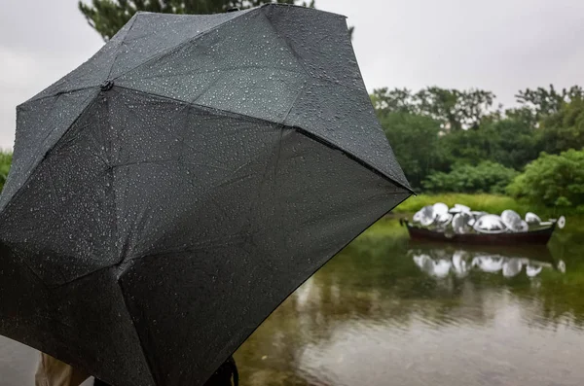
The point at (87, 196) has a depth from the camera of 1.157 m.
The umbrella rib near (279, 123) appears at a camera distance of 1.167 m.
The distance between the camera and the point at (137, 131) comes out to 1.161 m.
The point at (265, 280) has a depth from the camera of 1.165 m.
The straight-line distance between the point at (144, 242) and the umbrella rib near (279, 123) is 0.269 m.
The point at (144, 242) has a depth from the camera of 1.134 m.
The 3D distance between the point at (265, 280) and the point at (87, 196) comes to 0.297 m.
